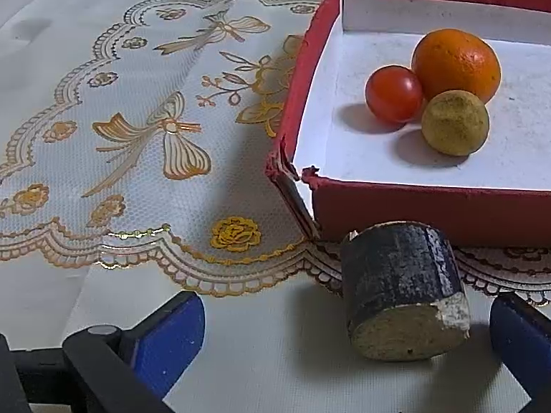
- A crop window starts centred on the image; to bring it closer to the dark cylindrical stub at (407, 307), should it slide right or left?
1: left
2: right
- 2: right
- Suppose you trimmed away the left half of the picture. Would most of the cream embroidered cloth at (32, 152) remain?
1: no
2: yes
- 1: no
